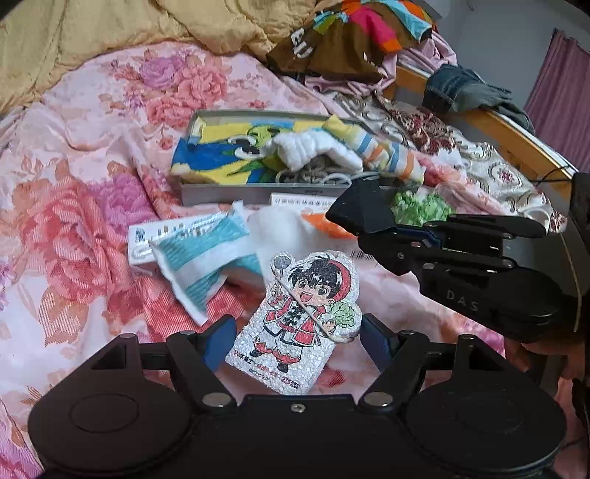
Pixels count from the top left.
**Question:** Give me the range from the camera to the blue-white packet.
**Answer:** 199 mm.

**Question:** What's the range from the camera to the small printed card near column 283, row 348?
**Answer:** 134 mm.

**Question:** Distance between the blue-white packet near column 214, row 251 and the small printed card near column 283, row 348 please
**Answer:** 98 mm.

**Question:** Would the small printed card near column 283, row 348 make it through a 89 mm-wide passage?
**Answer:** Yes.

